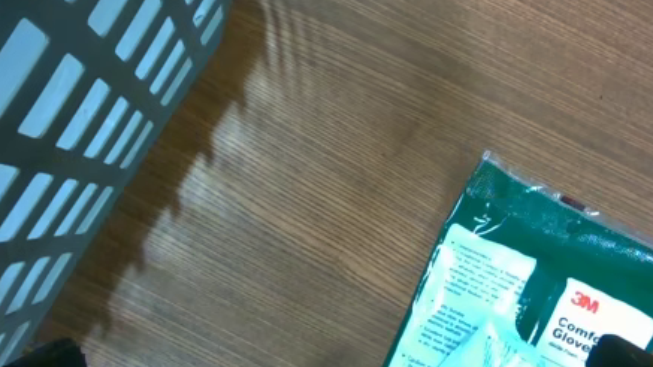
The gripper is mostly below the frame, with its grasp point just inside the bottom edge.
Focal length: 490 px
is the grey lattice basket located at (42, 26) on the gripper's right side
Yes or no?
No.
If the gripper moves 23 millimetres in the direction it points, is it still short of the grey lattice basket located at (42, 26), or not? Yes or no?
Yes.
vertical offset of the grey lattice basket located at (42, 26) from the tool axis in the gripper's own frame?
Up: 57 millimetres.
